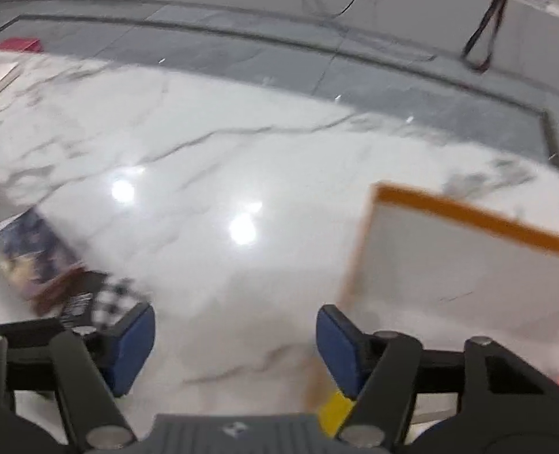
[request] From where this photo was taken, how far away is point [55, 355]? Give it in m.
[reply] I'd say 0.081m.
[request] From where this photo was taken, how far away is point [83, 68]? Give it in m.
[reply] I'd say 0.517m.
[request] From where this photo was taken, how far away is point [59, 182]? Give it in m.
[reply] I'd say 0.376m.
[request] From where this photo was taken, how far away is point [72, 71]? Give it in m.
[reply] I'd say 0.513m.
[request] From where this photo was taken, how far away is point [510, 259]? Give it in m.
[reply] I'd say 0.236m.
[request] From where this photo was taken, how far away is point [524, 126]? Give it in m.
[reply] I'd say 1.161m.
